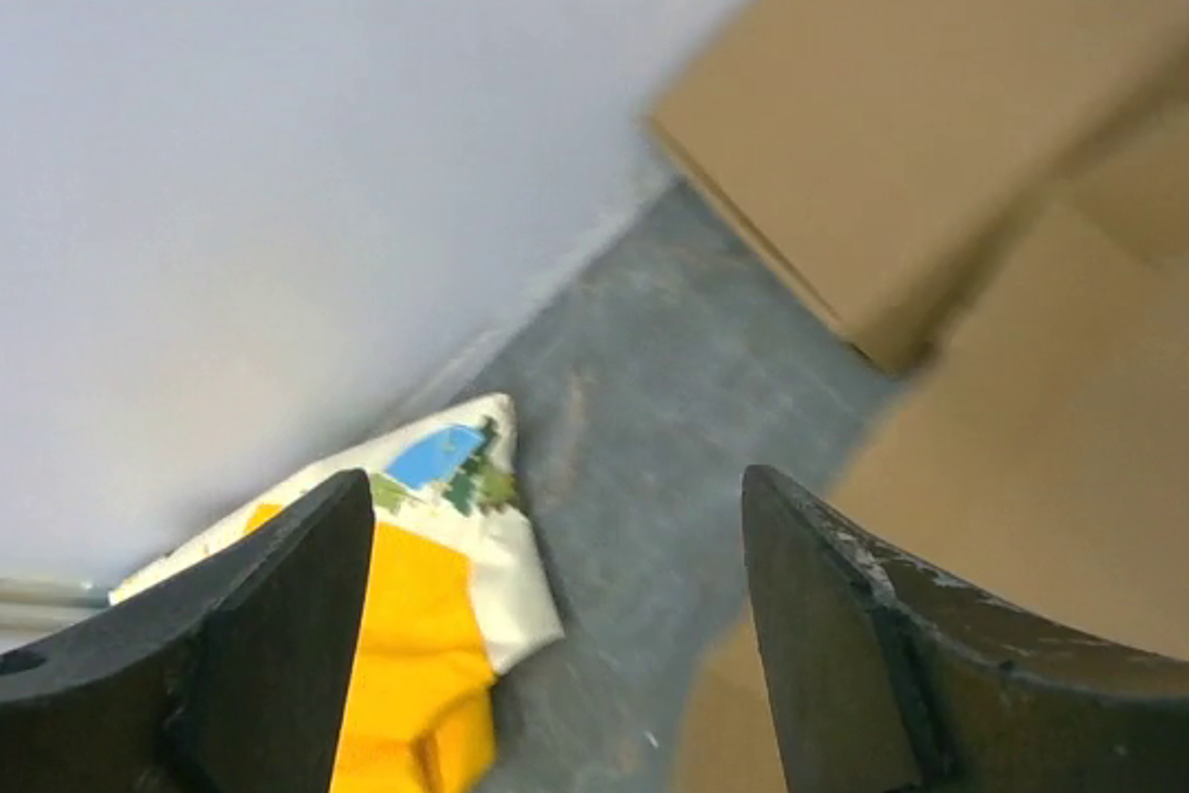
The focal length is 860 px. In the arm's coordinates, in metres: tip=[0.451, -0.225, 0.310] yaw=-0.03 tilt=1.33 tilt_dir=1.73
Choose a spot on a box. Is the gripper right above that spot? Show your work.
Box: pixel (1062, 463)
Spot straight below the gripper: (971, 624)
Gap right in the image ~ 0.047 m
Gap up in the image ~ 0.061 m
Image right, in the arm's axes = (cos(yaw), sin(yaw)) = (cos(-0.03), sin(-0.03)) = (1.000, -0.030)
Image up, in the arm's axes = (-sin(yaw), cos(yaw)) = (0.030, 1.000)
Move = gap right * image right + gap up * image up = 0.047 * (1.000, -0.030) + 0.061 * (0.030, 1.000) = (0.049, 0.060) m
Goal = tip + move = (0.451, -0.225) + (0.049, 0.060) = (0.500, -0.165) m
Length of the move = sqrt(0.049**2 + 0.060**2) = 0.077 m
Lined up (within 0.02 m)? 0.077 >= 0.02, so no
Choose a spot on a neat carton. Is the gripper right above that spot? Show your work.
Neat carton: pixel (994, 7)
Spot straight below the gripper: (971, 624)
Gap right in the image ~ 0.070 m
Gap up in the image ~ 0.242 m
Image right, in the arm's axes = (cos(yaw), sin(yaw)) = (cos(-0.03), sin(-0.03)) = (1.000, -0.030)
Image up, in the arm's axes = (-sin(yaw), cos(yaw)) = (0.030, 1.000)
Move = gap right * image right + gap up * image up = 0.070 * (1.000, -0.030) + 0.242 * (0.030, 1.000) = (0.077, 0.240) m
Goal = tip + move = (0.451, -0.225) + (0.077, 0.240) = (0.528, 0.015) m
Length of the move = sqrt(0.077**2 + 0.240**2) = 0.252 m
Lined up (within 0.02 m)? 0.252 >= 0.02, so no
